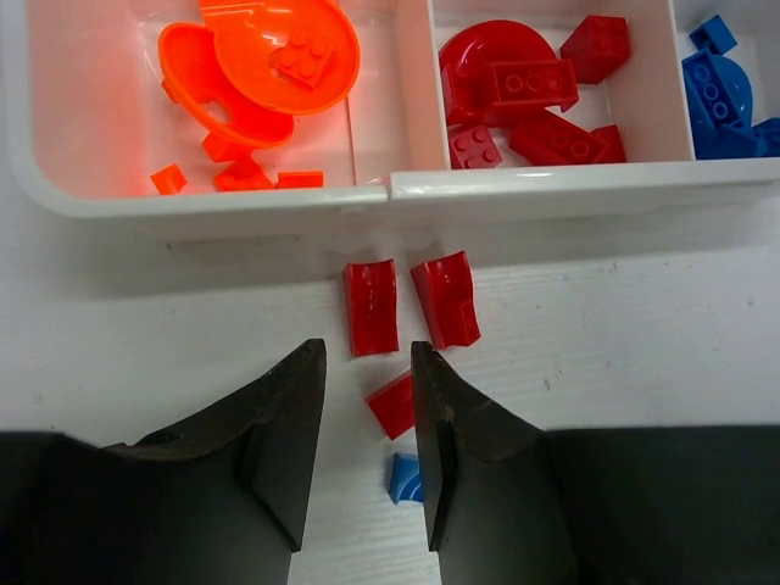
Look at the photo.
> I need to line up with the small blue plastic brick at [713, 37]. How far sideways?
right 0.142 meters
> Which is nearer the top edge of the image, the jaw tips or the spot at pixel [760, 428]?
the jaw tips
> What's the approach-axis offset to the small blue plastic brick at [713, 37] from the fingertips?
0.130 meters
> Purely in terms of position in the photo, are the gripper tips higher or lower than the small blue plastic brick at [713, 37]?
lower
